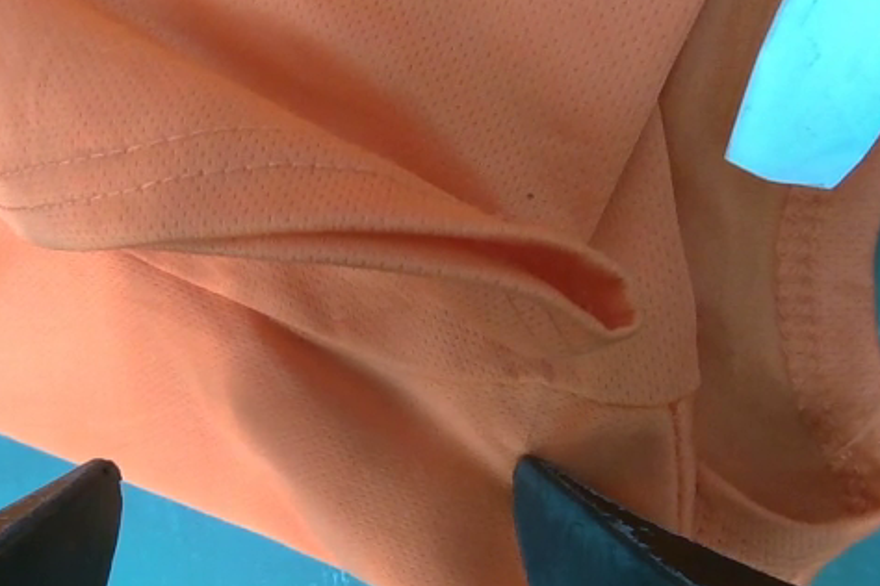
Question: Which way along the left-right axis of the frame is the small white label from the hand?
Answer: right

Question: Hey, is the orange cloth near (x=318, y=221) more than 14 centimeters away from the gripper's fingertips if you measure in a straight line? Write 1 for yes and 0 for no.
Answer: 0

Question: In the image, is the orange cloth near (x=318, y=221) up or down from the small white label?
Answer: down

